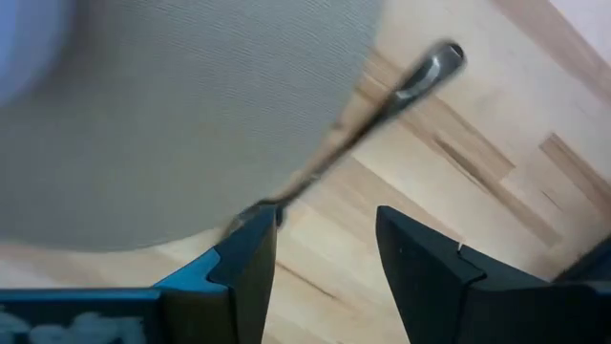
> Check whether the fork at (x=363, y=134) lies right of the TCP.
yes
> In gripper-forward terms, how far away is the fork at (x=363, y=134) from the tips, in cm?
8.8 cm
